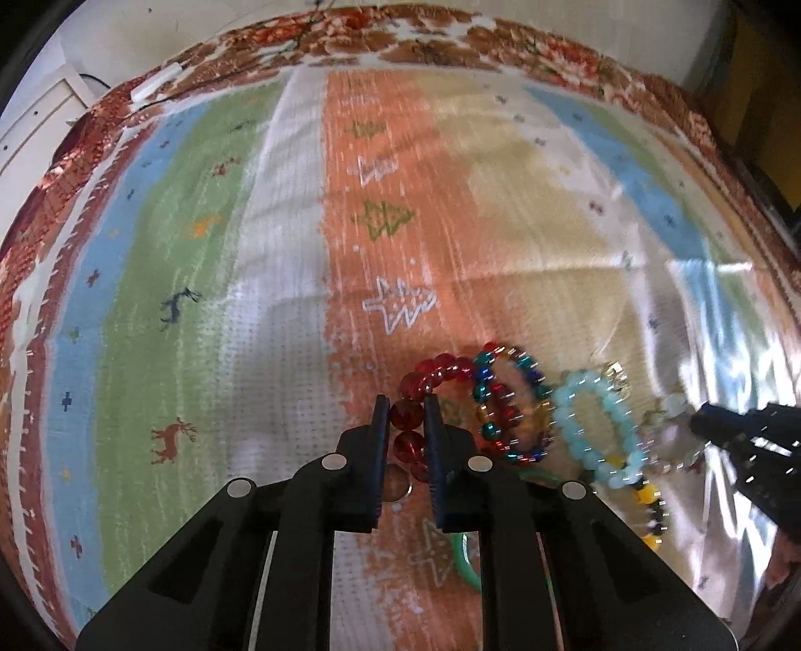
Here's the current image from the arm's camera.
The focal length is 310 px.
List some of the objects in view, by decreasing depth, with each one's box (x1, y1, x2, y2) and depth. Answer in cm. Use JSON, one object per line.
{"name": "light blue bead bracelet", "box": [551, 370, 647, 489], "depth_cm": 15.6}
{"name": "multicolored bead bracelet", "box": [473, 342, 552, 464], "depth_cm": 14.4}
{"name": "green bangle", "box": [450, 467, 564, 592], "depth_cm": 11.3}

